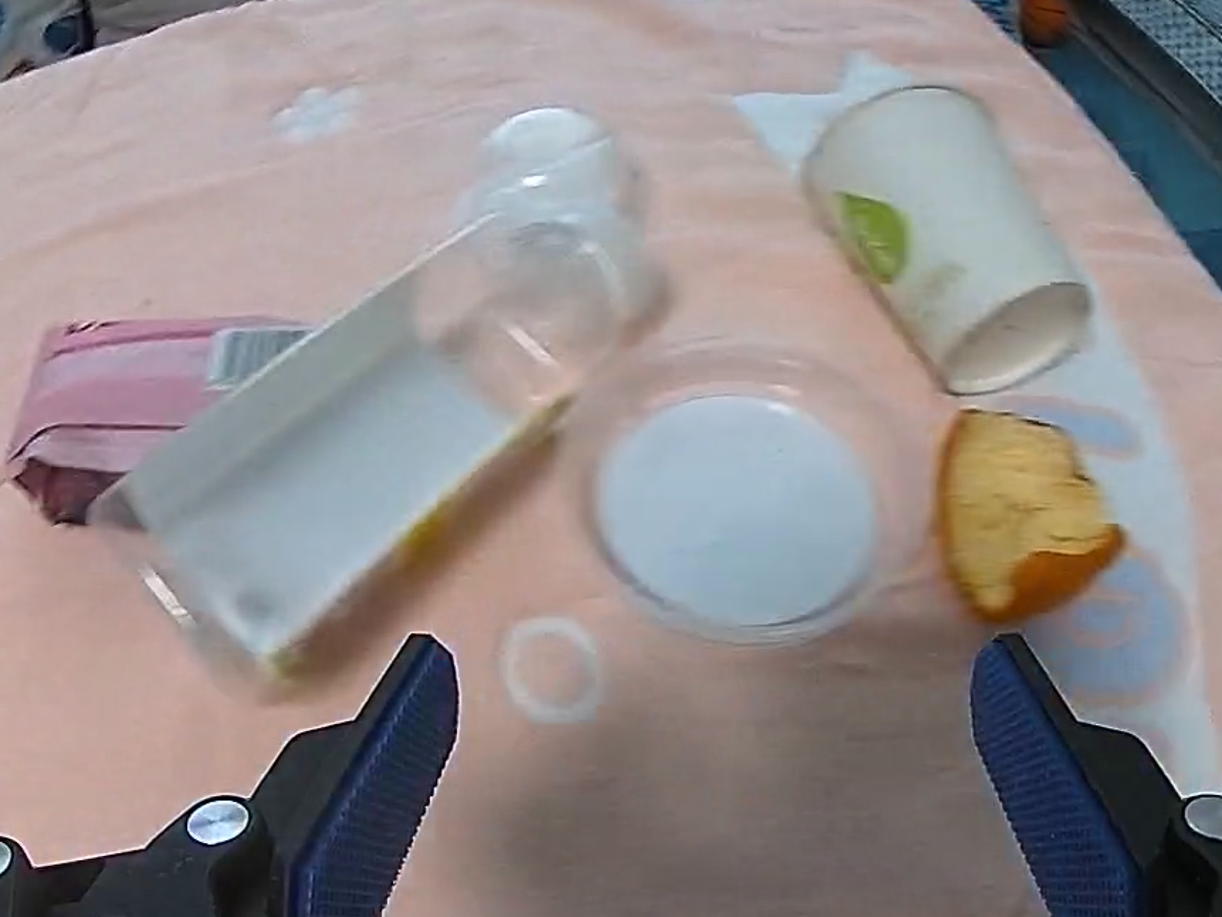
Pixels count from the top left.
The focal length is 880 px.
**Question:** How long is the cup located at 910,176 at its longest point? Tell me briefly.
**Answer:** The estimate for the length of the cup located at 910,176 is 101 millimeters.

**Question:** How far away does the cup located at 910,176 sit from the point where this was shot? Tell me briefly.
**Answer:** The cup located at 910,176 appears at a camera distance of 247 millimeters.

